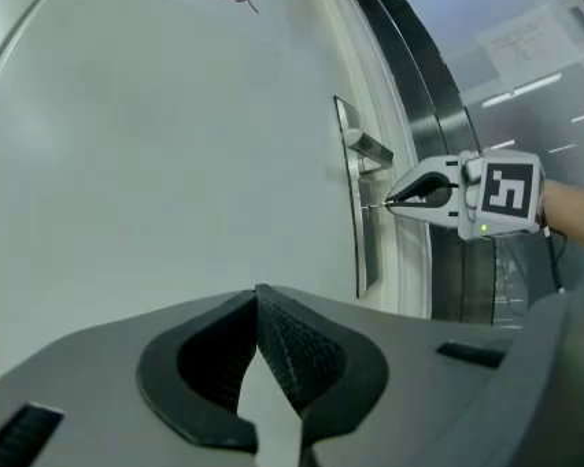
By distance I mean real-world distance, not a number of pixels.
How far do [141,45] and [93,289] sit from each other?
0.208 m

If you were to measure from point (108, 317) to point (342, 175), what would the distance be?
317 mm

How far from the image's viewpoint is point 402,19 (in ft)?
1.826

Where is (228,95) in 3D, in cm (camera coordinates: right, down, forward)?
(-6.1, -13.9, 17.0)

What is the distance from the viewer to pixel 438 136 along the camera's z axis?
0.573 m

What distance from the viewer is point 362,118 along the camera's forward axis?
0.369 meters

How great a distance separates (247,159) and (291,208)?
73 mm

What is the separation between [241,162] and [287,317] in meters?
0.146

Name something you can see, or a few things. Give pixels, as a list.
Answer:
- glass panel (512, 34)

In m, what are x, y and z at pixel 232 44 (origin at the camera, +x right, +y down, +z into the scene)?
(-0.062, -0.221, 0.172)

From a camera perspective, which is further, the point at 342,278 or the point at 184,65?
the point at 342,278

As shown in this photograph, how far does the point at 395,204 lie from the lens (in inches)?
11.45

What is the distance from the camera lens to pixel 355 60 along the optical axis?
36.0 centimetres

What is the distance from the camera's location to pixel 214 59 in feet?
0.513

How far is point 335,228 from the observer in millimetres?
284

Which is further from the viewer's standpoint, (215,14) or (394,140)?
(394,140)

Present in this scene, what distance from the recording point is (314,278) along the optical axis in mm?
251

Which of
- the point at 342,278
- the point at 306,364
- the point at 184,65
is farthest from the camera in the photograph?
the point at 342,278
